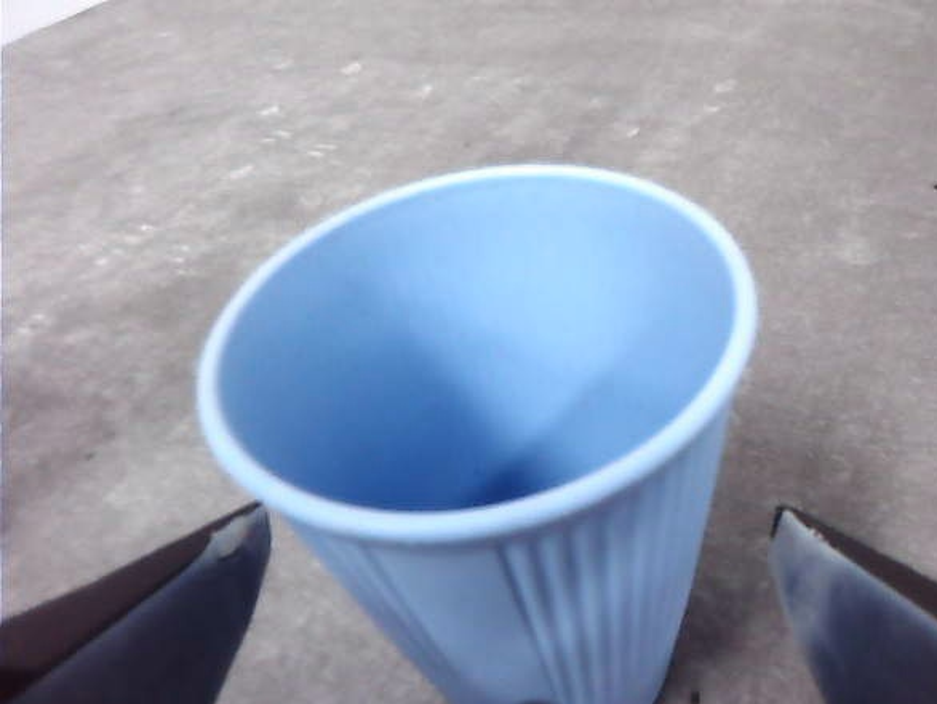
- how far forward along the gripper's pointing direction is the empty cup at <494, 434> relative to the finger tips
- Still 1.4 inches.
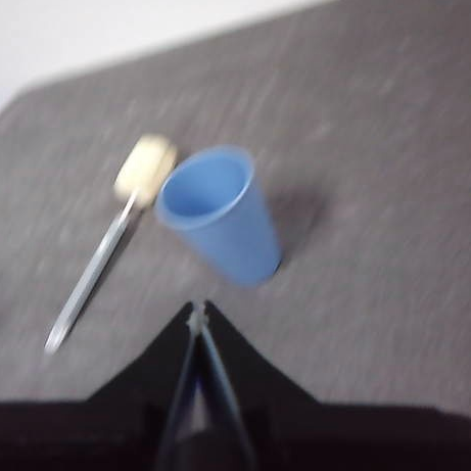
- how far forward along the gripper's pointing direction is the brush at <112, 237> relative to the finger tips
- Still 14.3 inches.
